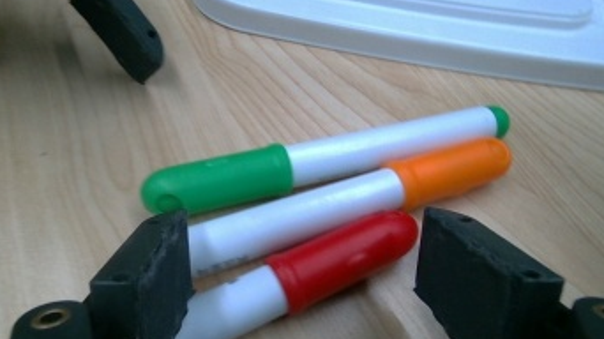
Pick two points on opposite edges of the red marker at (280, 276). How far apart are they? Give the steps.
Actual size ≈ 1.7 cm
Edges: (272, 256), (297, 312)
Size in pixels = √((297 − 272)² + (312 − 256)²) = 61 px
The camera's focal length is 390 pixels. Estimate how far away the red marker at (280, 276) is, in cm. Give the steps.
Depth = focal length × actual size ÷ size in pixels = 390 × 1.7 ÷ 61 = 10.9 cm
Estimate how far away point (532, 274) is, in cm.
6.5
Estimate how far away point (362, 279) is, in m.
0.119
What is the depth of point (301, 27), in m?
0.179
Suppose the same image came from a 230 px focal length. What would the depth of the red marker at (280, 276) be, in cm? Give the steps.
Depth = focal length × actual size ÷ size in pixels = 230 × 1.7 ÷ 61 = 6.4 cm
